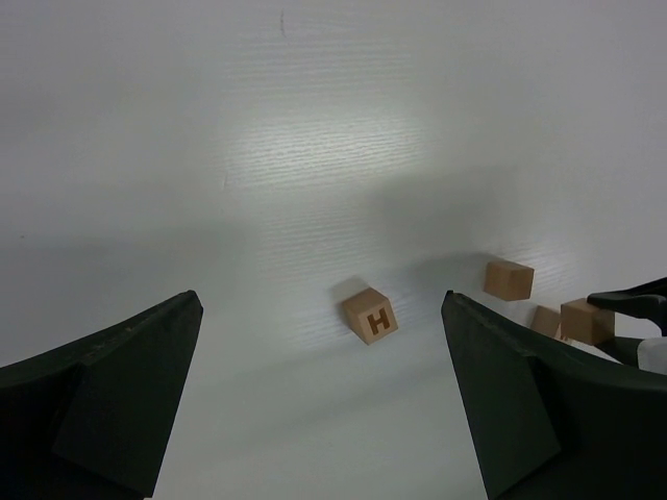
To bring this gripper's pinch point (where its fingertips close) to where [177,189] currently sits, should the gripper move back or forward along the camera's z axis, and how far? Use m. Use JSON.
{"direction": "forward", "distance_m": 0.121}

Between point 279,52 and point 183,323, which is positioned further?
point 279,52

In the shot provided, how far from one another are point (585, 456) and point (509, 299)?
327 millimetres

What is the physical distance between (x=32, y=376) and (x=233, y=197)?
22.0 centimetres

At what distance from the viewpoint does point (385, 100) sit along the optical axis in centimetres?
31.3

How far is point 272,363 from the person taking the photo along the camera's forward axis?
32.4cm

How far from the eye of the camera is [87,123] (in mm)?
243

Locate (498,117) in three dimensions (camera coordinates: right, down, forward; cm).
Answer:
(14.2, -11.7, 35.7)

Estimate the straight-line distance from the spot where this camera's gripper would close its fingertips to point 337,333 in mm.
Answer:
199

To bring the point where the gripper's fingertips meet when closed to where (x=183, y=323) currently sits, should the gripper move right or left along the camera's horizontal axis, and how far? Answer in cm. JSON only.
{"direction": "left", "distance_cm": 4.4}

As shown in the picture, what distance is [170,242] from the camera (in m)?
0.28

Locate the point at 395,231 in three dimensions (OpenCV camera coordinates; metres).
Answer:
(0.048, -0.016, 0.341)

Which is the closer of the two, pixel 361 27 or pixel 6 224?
pixel 6 224

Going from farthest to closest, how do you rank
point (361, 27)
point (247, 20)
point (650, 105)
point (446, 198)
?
1. point (650, 105)
2. point (446, 198)
3. point (361, 27)
4. point (247, 20)

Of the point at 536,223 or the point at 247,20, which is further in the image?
the point at 536,223

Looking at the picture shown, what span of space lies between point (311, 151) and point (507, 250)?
8.64 inches

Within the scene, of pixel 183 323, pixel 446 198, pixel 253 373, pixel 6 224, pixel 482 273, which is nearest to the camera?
pixel 183 323

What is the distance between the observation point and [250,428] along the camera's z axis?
1.081 ft

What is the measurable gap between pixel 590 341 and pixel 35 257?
410 mm

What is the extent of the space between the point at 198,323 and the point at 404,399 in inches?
11.28

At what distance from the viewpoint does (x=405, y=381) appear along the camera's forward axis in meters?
0.38

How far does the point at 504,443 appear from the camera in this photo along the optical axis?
0.311 feet

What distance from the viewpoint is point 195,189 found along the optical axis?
274 mm

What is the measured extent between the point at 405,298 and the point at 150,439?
0.28 meters

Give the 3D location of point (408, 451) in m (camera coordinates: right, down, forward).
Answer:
(0.070, 0.199, 0.402)

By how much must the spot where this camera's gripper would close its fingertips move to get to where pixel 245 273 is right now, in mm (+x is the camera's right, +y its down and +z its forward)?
(-61, -2, 151)

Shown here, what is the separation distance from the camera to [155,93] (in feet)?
0.83
